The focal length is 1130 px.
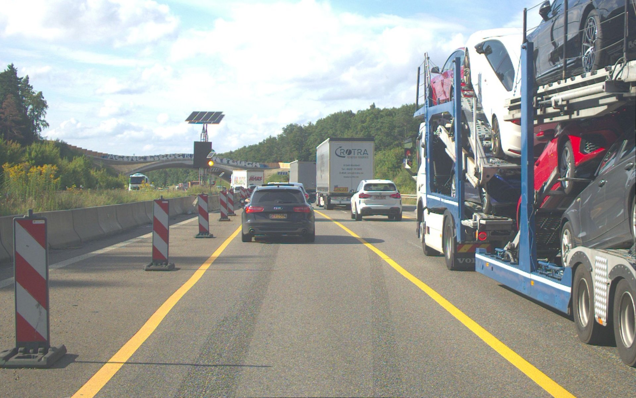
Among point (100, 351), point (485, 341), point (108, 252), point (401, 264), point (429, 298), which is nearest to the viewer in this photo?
point (100, 351)

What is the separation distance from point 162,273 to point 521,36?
693 centimetres

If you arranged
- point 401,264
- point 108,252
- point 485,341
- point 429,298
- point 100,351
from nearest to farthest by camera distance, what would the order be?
point 100,351, point 485,341, point 429,298, point 401,264, point 108,252

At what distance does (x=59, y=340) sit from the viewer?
36.1 ft

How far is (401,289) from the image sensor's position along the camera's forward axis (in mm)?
16049

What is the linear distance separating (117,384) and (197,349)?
1.87 m

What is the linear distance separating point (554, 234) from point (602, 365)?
482 centimetres

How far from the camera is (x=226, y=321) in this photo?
12.5 m

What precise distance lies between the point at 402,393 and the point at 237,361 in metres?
1.93

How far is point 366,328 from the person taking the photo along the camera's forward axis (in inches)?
474

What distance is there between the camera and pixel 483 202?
19365 mm

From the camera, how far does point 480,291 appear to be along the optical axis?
1603 cm

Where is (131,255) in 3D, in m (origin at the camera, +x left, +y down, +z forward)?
(3.75, 1.23, 23.05)

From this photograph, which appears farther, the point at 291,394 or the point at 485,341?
the point at 485,341

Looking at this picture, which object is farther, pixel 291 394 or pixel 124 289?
pixel 124 289

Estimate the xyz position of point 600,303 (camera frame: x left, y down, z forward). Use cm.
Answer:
(-265, 101, 1055)

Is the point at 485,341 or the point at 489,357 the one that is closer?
the point at 489,357

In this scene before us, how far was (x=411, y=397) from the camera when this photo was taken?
8.20 meters

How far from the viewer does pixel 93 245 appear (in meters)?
27.1

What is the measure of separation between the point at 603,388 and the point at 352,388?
1.92 metres

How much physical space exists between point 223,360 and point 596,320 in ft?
11.3

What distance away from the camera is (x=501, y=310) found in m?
13.7

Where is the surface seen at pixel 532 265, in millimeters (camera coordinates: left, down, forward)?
(-2924, 940, 15312)
